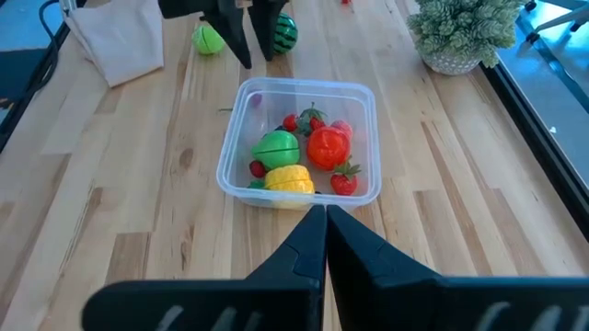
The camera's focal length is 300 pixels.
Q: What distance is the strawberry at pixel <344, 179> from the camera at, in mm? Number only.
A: 358
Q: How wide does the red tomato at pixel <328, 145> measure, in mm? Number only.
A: 53
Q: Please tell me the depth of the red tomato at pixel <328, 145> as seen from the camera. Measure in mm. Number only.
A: 360
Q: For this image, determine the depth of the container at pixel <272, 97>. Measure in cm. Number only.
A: 39.7
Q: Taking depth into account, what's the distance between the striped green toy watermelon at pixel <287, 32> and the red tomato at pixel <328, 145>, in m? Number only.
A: 0.228
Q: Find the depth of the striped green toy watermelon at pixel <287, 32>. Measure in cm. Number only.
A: 47.6
